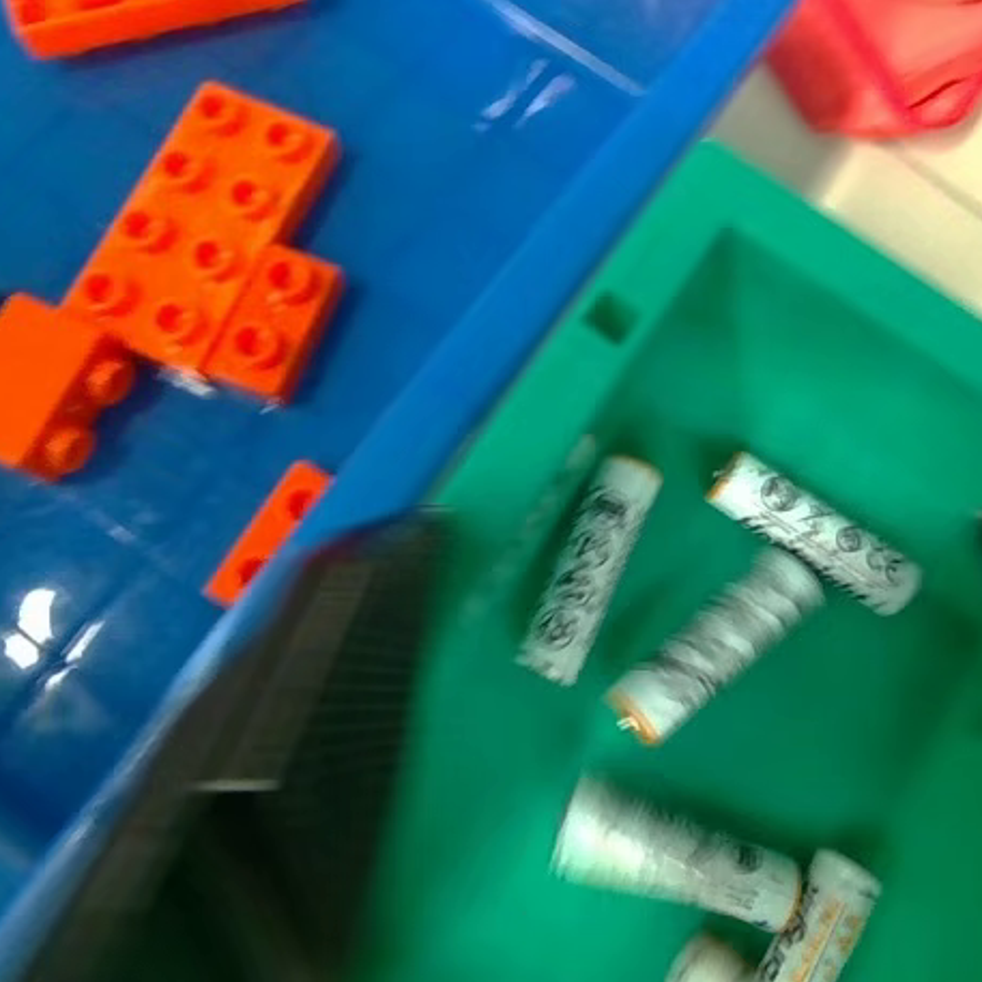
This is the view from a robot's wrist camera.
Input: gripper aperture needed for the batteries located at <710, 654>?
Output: Approx. 14 mm
